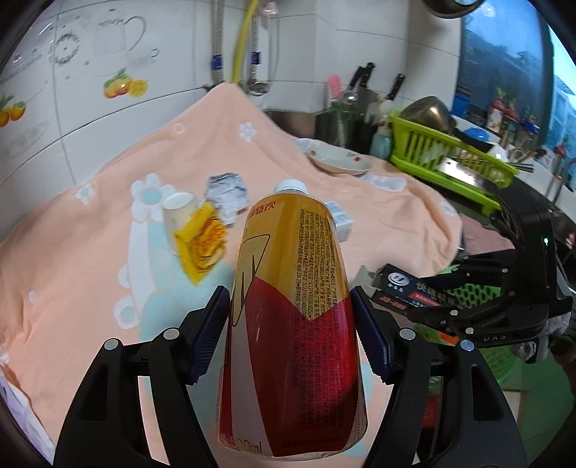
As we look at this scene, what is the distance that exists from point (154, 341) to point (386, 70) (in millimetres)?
950

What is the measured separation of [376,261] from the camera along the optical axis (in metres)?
0.324

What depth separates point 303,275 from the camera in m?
0.099

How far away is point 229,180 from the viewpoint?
385 mm

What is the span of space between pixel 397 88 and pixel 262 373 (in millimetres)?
915

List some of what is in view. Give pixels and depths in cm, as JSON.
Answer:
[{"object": "small cream paper cup", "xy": [178, 212], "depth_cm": 27.7}]

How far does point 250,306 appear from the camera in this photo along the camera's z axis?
0.091 meters

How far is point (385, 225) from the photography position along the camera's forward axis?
15.27 inches

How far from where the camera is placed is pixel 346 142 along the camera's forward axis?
70.9 cm

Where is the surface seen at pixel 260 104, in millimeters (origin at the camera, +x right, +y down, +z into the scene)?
(-98, -437, 666)

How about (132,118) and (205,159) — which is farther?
(205,159)

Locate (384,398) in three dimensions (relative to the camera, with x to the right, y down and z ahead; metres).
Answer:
(0.103, 0.180, 0.175)

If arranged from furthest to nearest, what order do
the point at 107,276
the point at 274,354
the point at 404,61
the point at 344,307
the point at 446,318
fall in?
1. the point at 404,61
2. the point at 107,276
3. the point at 446,318
4. the point at 344,307
5. the point at 274,354

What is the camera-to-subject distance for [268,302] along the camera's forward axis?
8.9 centimetres

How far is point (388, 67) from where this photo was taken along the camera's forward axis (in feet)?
1.979

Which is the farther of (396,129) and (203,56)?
(396,129)

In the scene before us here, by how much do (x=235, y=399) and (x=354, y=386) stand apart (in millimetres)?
47

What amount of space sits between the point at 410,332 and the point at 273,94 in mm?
794
